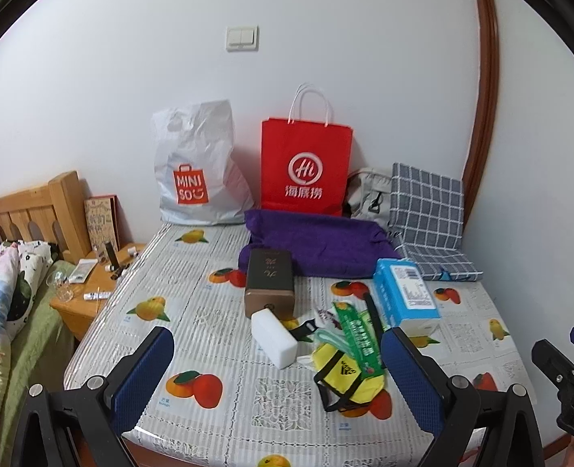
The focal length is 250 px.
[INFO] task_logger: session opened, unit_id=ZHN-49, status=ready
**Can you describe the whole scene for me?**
A table with a fruit-patterned cover holds a scattered group of small packets and boxes, with a purple container behind them. A red bag with a round logo and a white plastic bag stand toward the back, against a plain pale wall. There is wooden furniture on the left and checked cushioning on the right.

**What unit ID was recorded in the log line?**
The recorded unit ID is ZHN-49.

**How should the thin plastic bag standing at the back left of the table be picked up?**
Pinch it gently near the top and lift slowly, because thin plastic can slip or tear.

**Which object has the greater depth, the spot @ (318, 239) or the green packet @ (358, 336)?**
spot @ (318, 239)

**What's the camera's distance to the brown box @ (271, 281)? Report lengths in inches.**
15.7

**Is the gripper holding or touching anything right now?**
No, the black gripper fingers are open and nothing is held between them.

